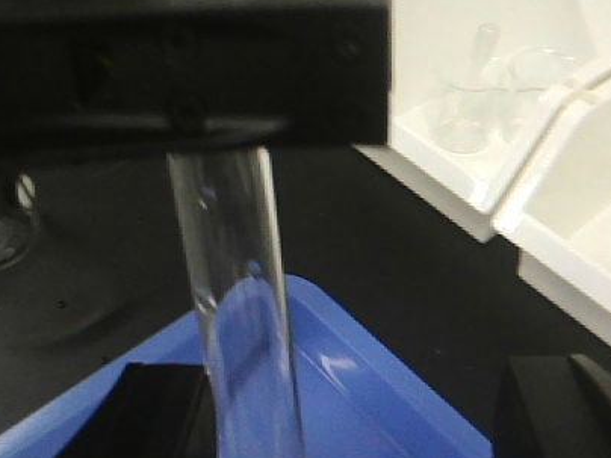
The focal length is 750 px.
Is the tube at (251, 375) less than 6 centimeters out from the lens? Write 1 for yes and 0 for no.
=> 0
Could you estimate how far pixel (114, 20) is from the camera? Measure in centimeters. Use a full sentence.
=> The estimated depth of pixel (114, 20) from the camera is 9.4 centimeters.
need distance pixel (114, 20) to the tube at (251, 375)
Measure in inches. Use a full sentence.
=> Pixel (114, 20) and the tube at (251, 375) sit about 2.9 inches from each other.
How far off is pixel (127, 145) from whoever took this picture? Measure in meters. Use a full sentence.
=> Pixel (127, 145) sits 0.102 meters from the camera.
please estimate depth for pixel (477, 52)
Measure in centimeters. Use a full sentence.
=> Pixel (477, 52) appears at a camera distance of 54.9 centimeters.
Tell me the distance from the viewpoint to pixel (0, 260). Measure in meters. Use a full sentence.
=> The estimated depth of pixel (0, 260) from the camera is 0.477 meters.
